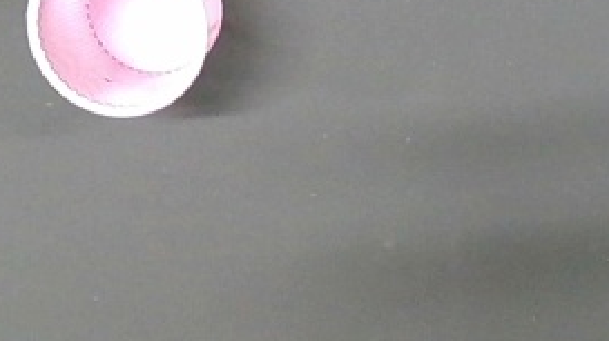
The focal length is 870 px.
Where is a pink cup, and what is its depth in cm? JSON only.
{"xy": [126, 12], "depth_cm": 51.9}
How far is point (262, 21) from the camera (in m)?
0.526
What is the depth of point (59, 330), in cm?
58.7
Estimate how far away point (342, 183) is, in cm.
55.8
